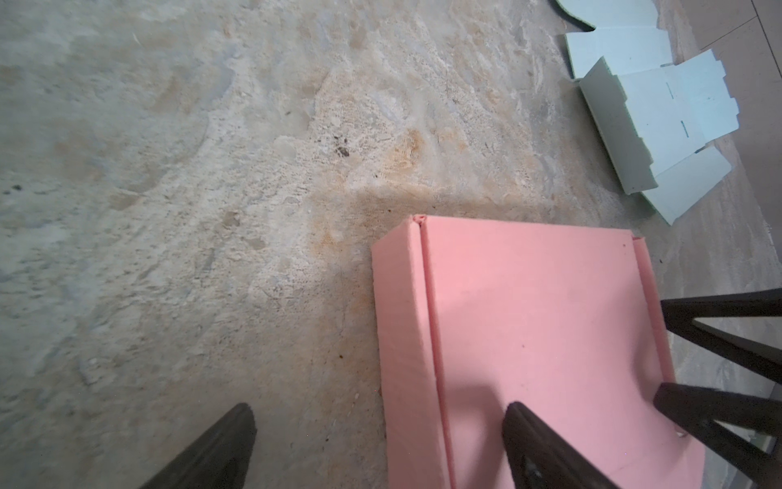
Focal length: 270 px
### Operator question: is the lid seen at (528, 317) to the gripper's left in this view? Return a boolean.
False

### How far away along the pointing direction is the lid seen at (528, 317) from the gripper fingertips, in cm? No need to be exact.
3cm.

